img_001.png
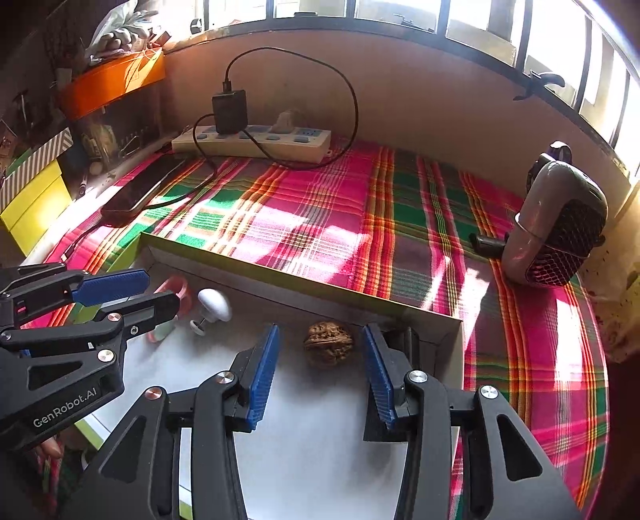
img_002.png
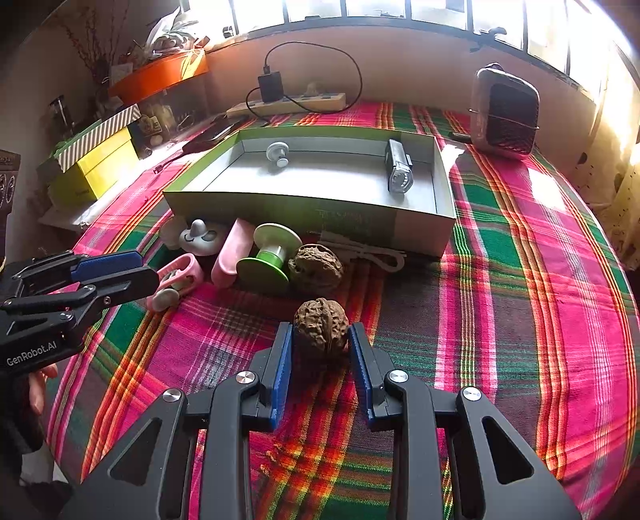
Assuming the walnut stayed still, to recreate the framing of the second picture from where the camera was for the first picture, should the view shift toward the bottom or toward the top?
toward the bottom

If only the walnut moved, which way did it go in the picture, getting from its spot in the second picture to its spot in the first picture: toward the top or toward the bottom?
toward the bottom

